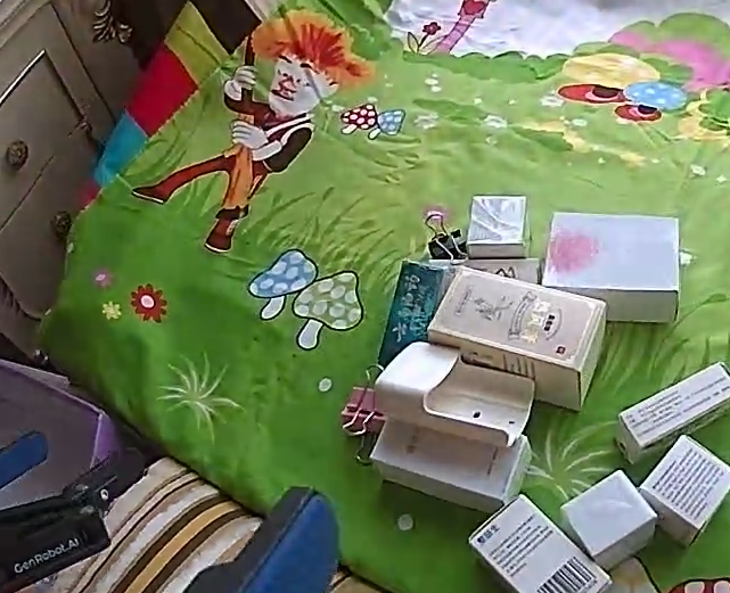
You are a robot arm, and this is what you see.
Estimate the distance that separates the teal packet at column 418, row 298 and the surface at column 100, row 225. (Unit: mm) 316
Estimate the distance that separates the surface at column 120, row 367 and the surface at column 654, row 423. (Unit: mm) 393
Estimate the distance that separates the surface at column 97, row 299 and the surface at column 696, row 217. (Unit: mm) 480
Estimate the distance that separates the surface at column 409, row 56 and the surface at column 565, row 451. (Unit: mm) 441
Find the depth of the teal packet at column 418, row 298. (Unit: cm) 45.2
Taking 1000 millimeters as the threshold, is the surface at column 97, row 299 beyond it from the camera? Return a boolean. false
